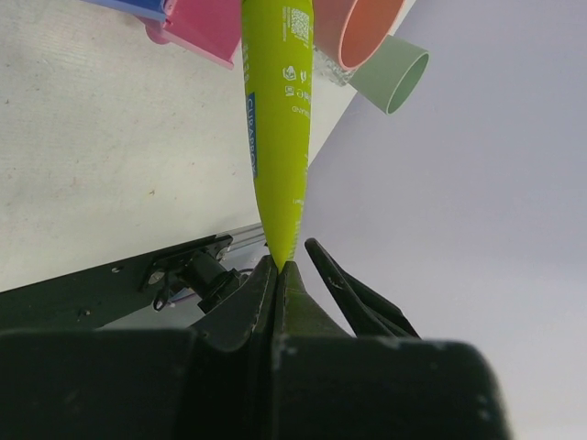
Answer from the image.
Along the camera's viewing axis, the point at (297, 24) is 13.1 cm out.
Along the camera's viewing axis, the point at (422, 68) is 46.9 cm out.
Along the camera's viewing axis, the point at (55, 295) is 40.0 cm out.
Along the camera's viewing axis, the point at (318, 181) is 80.6 cm out.
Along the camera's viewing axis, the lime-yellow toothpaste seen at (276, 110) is 13.1 cm out.
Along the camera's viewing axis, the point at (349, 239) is 79.7 cm out.
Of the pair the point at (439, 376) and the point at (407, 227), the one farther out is the point at (407, 227).
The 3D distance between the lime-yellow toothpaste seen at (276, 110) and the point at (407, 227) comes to 65.8 cm.
